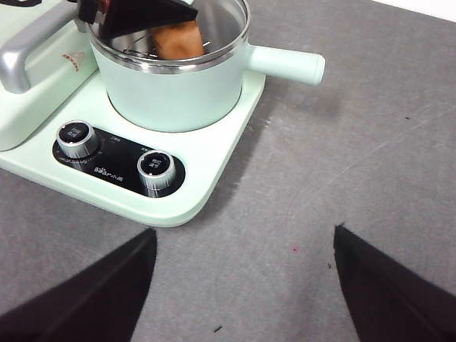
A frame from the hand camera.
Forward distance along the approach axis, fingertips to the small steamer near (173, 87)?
The small steamer near (173, 87): 21 cm.
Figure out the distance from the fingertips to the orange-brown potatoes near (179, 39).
About 27 cm straight-line.
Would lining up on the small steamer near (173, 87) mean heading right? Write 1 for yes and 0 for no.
0
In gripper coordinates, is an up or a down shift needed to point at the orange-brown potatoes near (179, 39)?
Move the gripper up.
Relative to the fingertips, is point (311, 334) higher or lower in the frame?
Point (311, 334) is lower in the frame.
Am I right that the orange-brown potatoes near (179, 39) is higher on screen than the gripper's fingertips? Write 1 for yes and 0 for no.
1.
